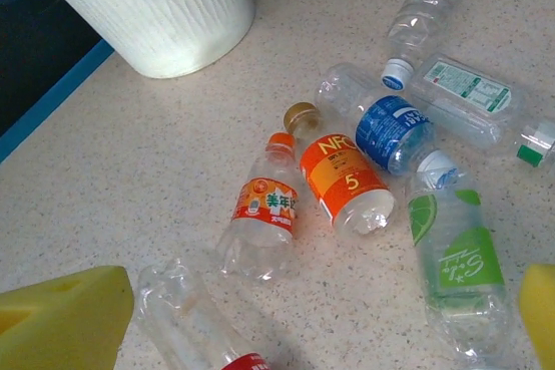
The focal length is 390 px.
(1) Find the left/right offset of the green-labelled bottle at (452, 259) relative to the tips of the gripper. Answer in centimeters. Just the number. Positive means right.
Solution: 9.1
(2) how far is the orange-labelled bottle at (264, 214) off the gripper centerline, left or right? Answer in centimeters. Just the number. Positive means right.
Solution: -4.8
(3) is it lined up with the blue-labelled bottle at (392, 130) within 5 cm or not
Solution: No
